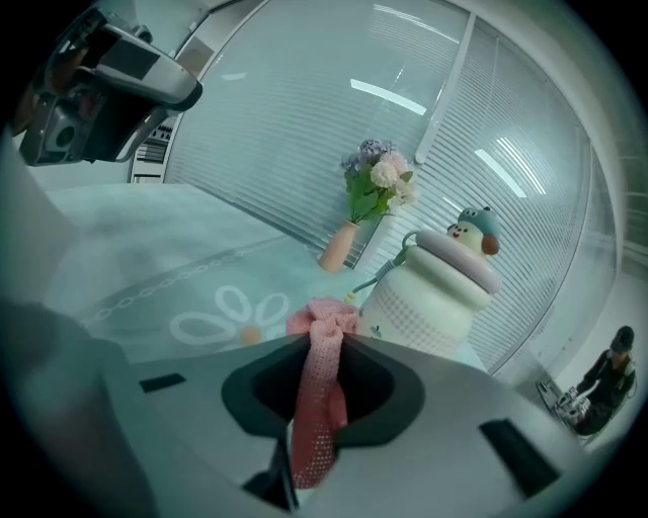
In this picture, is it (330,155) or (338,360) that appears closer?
(338,360)

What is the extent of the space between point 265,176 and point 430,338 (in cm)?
57.6

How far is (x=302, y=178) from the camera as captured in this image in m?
0.45

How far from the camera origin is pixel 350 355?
8.4 centimetres

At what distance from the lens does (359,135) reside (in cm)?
38.2

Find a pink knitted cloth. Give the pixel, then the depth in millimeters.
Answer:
(319,391), 84 millimeters

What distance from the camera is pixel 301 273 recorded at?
0.31 meters

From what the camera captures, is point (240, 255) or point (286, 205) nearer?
point (240, 255)

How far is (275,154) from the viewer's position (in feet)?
1.44

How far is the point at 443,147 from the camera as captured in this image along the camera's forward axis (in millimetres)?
329

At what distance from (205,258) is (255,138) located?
0.48 m

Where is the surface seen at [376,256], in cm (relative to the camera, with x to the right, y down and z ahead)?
(15.6, -0.2, 46.3)

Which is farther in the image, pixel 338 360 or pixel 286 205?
pixel 286 205

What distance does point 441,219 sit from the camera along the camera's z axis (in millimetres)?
391

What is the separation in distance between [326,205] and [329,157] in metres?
0.15

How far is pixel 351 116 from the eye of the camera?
0.37 meters

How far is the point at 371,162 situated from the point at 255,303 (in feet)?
1.03

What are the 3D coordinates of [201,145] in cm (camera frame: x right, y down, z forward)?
(-54.1, -49.0, 46.3)
